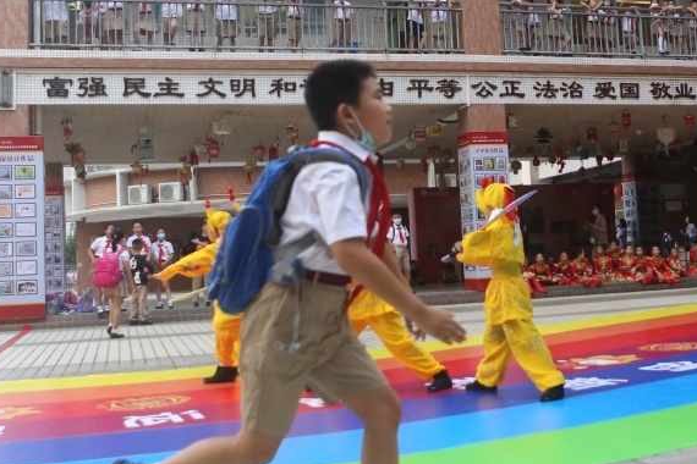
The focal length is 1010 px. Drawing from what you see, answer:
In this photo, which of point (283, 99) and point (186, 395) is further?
point (283, 99)

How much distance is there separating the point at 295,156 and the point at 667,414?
382cm

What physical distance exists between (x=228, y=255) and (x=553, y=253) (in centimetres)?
2376

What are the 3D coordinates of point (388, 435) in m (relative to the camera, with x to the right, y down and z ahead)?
(0.13, 0.66, 3.36)

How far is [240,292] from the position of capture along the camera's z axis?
10.8ft

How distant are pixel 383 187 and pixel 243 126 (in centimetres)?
1717

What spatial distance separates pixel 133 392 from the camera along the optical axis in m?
8.93

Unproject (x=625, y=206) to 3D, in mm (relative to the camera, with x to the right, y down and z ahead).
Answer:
(7607, -673, 27242)

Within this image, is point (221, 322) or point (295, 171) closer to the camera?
point (295, 171)

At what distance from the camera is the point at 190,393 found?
8.63 meters

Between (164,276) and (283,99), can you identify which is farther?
(283,99)

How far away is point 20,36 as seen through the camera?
16535 millimetres

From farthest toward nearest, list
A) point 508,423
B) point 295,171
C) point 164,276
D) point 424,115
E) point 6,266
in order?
point 424,115
point 6,266
point 164,276
point 508,423
point 295,171

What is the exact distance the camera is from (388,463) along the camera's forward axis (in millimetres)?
3364

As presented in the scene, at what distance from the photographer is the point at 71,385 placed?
31.8 feet

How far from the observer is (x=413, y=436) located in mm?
5997

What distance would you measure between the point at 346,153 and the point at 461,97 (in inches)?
591

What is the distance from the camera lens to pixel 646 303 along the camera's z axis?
15.7 metres

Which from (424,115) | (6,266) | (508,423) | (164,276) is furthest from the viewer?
(424,115)

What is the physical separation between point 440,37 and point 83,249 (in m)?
28.9

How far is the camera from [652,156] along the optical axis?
26784 millimetres

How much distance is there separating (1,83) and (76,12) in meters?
1.74

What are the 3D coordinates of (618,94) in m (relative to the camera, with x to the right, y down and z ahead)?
(5.07, -2.59, 18.59)
